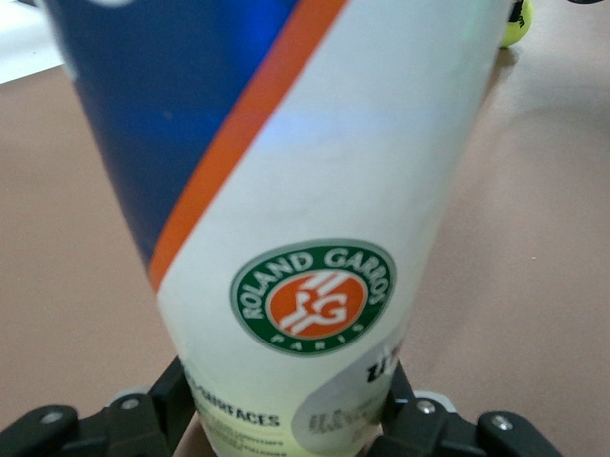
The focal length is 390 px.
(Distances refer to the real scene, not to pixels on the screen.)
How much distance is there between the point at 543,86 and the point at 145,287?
19.16 inches

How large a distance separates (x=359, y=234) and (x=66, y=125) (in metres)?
0.379

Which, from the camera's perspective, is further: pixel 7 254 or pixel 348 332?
pixel 7 254

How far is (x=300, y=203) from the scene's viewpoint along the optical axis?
0.191 feet

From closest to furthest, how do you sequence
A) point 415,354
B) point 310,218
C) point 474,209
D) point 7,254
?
point 310,218
point 415,354
point 7,254
point 474,209

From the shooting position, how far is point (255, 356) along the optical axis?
0.258 ft

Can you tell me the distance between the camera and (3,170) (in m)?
0.301

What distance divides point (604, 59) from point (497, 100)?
252mm

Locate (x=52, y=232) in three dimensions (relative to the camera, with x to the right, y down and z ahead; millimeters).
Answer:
(-164, 3, 252)

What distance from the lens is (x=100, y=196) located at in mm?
280

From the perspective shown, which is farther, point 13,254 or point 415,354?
point 13,254

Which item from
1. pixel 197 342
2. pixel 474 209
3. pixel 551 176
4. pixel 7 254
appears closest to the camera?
pixel 197 342

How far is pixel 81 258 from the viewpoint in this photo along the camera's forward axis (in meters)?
0.236

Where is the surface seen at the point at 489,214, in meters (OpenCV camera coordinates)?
(0.134, -0.010, 0.276)

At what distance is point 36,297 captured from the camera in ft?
0.703

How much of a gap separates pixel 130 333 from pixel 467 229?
0.720 ft

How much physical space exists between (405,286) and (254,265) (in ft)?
0.113

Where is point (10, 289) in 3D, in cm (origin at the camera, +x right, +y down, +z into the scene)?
(-16.5, 3.4, 21.8)

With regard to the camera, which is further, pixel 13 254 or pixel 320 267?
pixel 13 254

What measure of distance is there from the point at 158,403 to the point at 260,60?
4.45 inches

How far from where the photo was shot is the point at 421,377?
0.607 ft

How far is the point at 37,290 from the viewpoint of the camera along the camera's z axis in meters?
0.218

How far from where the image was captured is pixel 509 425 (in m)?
0.099
